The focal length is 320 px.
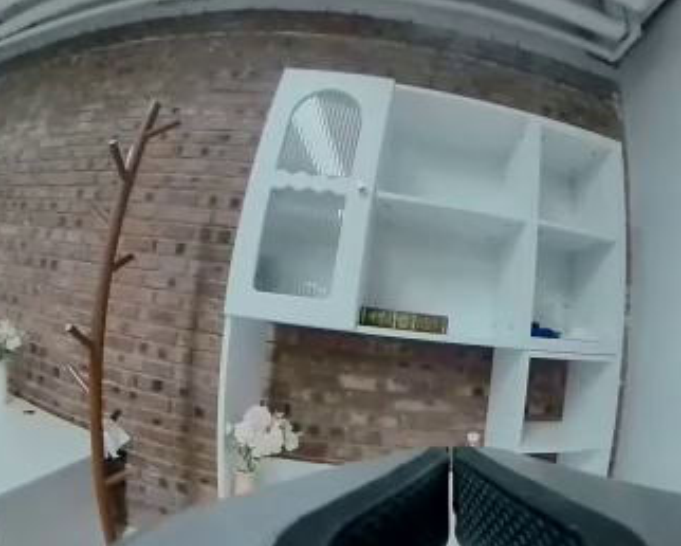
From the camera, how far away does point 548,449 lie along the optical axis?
24.50 inches

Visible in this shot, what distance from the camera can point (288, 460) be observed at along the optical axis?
0.94 meters

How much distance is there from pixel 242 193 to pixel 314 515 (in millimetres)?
1176

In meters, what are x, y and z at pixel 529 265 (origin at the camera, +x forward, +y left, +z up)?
(0.676, -0.449, 0.023)

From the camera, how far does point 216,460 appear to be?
3.368 feet

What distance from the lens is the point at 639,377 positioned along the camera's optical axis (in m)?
0.80

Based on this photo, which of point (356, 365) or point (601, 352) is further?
point (356, 365)

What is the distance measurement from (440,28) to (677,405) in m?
1.77

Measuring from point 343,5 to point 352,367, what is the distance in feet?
4.89

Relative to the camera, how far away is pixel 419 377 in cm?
97.0

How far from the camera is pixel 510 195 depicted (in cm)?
84.5

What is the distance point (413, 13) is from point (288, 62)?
0.58m

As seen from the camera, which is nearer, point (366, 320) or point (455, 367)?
point (366, 320)

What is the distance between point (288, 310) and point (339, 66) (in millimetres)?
1009

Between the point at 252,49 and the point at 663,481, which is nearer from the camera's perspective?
the point at 663,481

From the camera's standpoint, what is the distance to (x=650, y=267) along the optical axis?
2.693 feet

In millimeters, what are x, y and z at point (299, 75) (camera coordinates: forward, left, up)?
(817, 134, 525)

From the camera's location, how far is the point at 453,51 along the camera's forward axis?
3.761 ft

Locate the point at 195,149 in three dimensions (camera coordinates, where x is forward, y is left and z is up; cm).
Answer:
(120.0, 56.0, 45.8)

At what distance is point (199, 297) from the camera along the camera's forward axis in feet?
3.65

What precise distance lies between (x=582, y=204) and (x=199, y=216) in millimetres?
1318
